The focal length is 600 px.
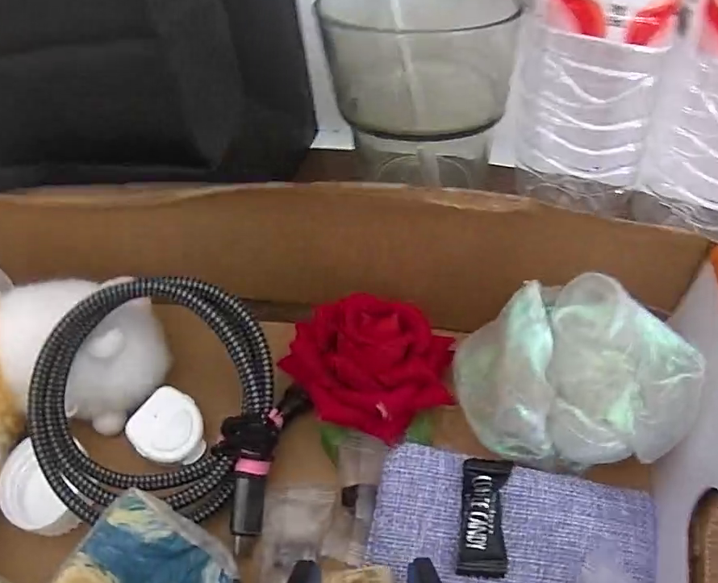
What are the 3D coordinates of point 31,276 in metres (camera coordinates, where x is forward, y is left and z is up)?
(0.269, 0.162, 0.015)

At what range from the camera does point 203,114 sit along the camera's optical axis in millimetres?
223

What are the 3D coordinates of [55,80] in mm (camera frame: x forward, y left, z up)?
(215, 121, 94)

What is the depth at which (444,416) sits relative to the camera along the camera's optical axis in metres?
0.205

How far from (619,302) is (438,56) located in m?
0.118

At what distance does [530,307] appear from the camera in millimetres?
182

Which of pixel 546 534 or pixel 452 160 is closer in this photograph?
pixel 546 534

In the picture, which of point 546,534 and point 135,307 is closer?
point 546,534

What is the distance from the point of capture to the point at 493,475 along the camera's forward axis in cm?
17.8

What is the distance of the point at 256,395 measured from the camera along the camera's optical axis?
204 mm

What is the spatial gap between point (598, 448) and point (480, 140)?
145mm

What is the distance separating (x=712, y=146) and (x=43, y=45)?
27.4 cm

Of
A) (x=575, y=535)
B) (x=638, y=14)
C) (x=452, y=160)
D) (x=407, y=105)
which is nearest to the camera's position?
(x=575, y=535)

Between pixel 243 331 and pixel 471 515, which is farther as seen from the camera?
pixel 243 331

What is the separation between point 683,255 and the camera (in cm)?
17.9

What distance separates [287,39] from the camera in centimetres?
28.2

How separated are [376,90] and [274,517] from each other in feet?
0.557

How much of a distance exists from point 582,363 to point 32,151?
249 mm

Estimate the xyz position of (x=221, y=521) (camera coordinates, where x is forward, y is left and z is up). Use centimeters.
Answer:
(19.3, 4.8, -7.8)

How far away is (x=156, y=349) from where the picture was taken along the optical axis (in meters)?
0.218

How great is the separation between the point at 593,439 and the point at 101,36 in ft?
0.718

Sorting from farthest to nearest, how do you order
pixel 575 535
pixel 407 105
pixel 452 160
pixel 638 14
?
1. pixel 452 160
2. pixel 407 105
3. pixel 638 14
4. pixel 575 535

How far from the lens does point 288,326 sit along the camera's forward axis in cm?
24.4
